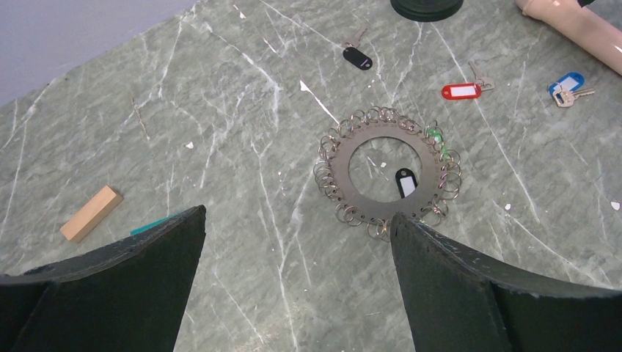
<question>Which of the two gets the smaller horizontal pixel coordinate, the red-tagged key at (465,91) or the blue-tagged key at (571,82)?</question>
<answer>the red-tagged key</answer>
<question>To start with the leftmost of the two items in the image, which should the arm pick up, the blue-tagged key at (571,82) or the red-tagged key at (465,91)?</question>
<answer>the red-tagged key</answer>
